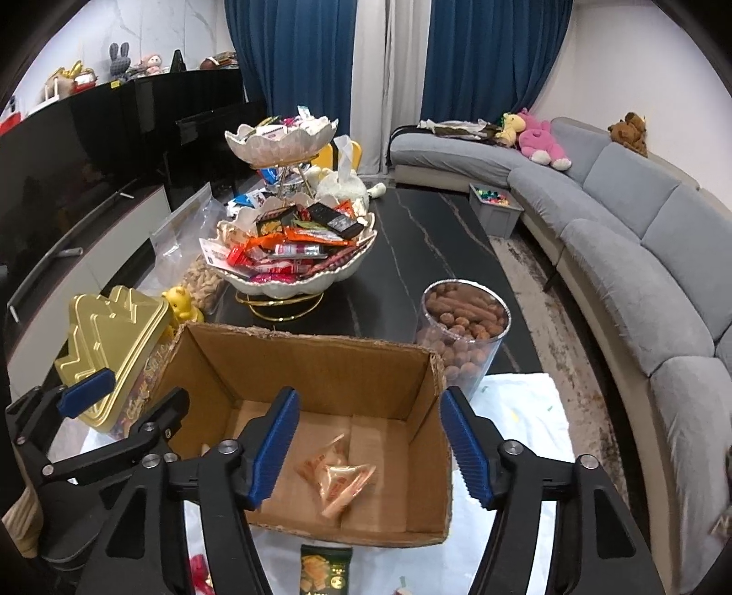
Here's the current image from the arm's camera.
Estimate depth: the point at (363, 281).
a) 0.51 metres
b) 0.99 metres
c) 0.14 metres
d) 0.27 metres
Answer:
a
depth of the point at (358, 87) relative to the point at (606, 342), how much more
a) 0.45 metres
b) 0.21 metres
c) 0.99 metres
Answer:
c
Tell me whether the point at (157, 193) is closer to the camera than the point at (172, 421).
a) Yes
b) No
Answer:
b
Give me the direct distance from the point at (358, 87) to the point at (363, 281).
a) 0.68 metres
b) 2.09 metres
c) 1.44 metres
d) 0.99 metres
Answer:
b
Distance from the point at (157, 193) to the point at (307, 369)?
a) 2.60 metres
b) 1.54 metres
Answer:
b
Depth of the point at (261, 538) from the viewer?
a) 0.21 metres
b) 0.13 metres
Answer:
a
What's the spatial distance between the point at (606, 342) and the point at (172, 421)?
a) 1.08 metres
b) 0.68 metres
Answer:
a
